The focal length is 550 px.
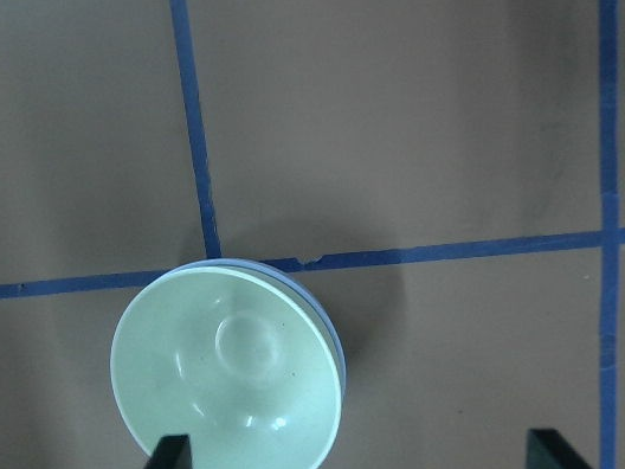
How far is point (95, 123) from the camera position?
35.4 centimetres

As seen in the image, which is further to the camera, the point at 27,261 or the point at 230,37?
the point at 27,261

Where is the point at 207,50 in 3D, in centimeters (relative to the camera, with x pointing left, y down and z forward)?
(6.4, -11.2, 33.7)

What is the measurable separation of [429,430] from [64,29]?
0.349 metres

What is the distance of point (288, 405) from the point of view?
35.6 cm

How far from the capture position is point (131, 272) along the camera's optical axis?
1.220 feet

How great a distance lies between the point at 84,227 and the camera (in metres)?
0.369

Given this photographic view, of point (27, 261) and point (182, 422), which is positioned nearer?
point (182, 422)

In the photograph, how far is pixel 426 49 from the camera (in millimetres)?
322

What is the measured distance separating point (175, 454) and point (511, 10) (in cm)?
29.4

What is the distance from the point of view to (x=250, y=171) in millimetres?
348

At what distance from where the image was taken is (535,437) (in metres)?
0.139

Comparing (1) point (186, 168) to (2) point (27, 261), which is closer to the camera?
(1) point (186, 168)

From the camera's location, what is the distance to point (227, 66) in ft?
1.107

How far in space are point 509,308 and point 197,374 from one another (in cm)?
20.8

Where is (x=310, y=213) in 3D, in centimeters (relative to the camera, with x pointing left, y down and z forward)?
(0.1, -1.3, 34.9)

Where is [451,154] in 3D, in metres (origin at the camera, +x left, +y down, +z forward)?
(-0.084, -0.048, 0.332)

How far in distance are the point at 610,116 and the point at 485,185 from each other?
0.079 m

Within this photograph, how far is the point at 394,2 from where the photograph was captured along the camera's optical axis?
12.57 inches

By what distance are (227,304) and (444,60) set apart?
0.657ft

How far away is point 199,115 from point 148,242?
9.0 cm
